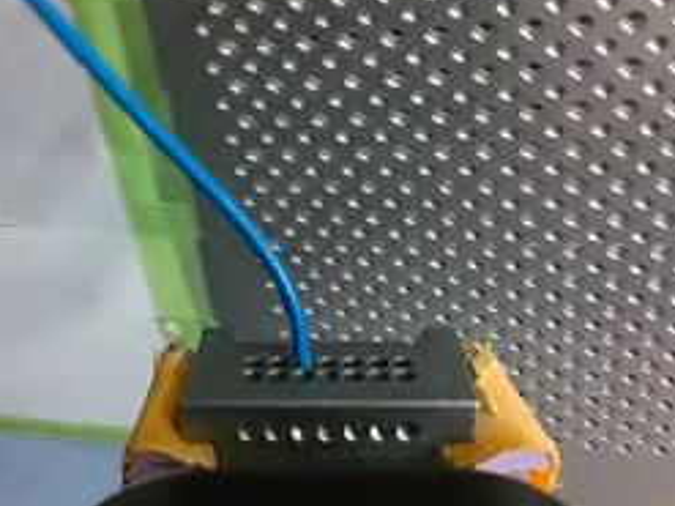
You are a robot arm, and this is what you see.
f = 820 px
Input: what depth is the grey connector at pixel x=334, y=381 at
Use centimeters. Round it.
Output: 12 centimeters
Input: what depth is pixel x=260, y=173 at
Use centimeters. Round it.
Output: 44 centimeters
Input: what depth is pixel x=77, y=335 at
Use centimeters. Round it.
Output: 57 centimeters
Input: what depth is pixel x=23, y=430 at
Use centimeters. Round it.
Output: 67 centimeters
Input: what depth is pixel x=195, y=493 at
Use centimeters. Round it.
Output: 8 centimeters
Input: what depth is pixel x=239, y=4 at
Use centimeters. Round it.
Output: 38 centimeters
